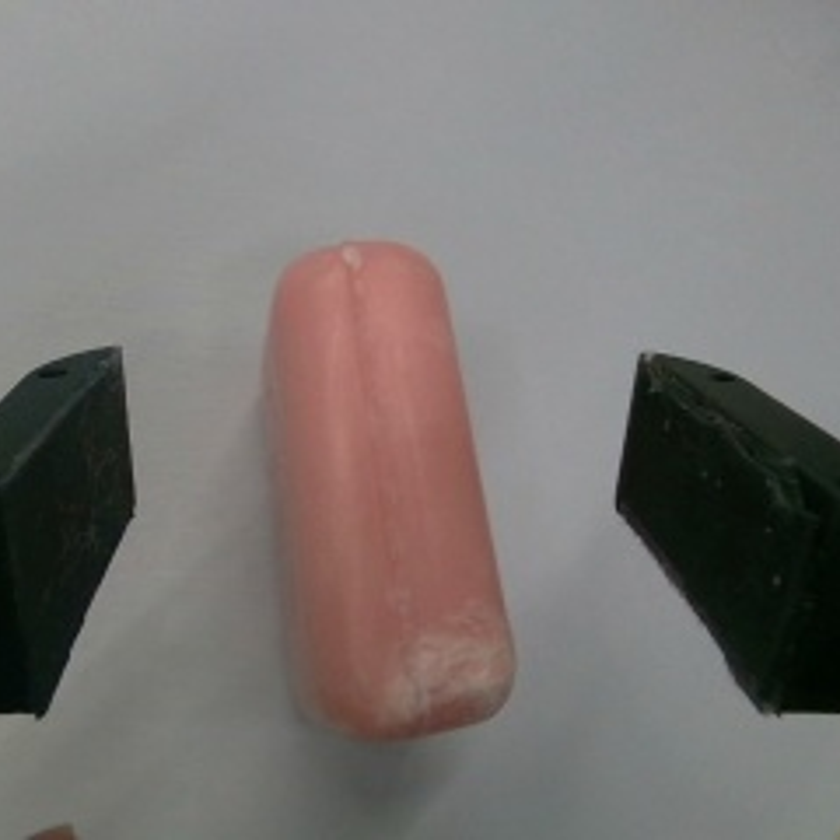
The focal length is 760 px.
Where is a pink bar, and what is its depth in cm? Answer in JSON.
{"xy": [404, 645], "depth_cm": 10.4}
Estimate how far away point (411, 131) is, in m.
0.20
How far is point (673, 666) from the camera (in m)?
0.16
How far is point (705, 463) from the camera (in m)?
0.09
